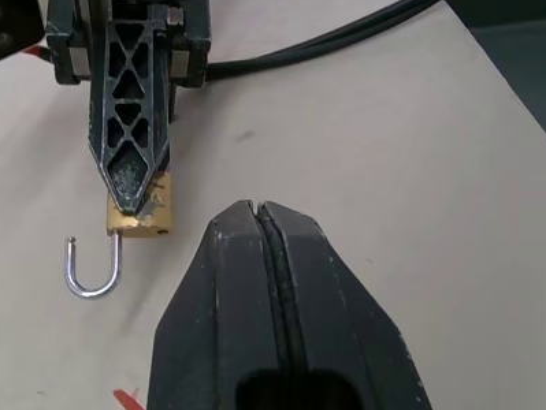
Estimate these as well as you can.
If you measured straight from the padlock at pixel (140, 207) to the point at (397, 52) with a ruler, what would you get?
About 0.148 m

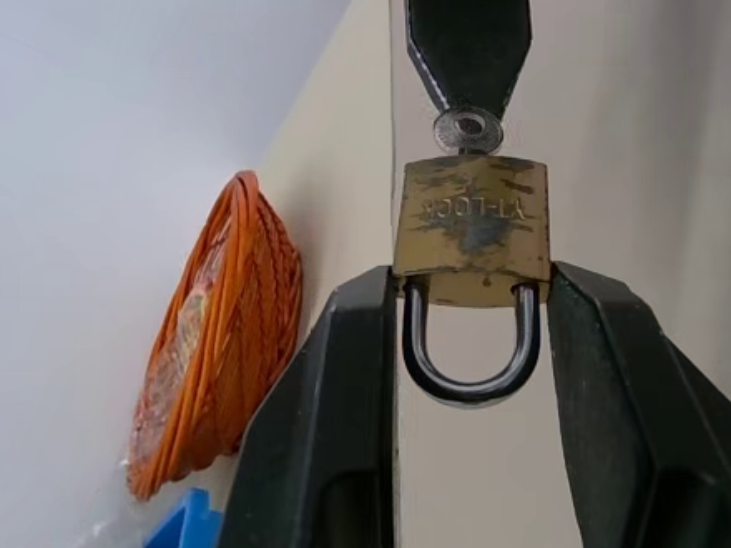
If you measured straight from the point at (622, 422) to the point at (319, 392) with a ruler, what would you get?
About 0.031 m

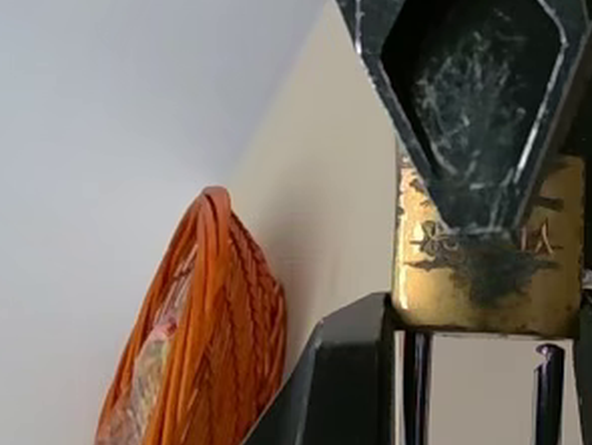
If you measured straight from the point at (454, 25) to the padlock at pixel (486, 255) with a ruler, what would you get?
About 0.031 m

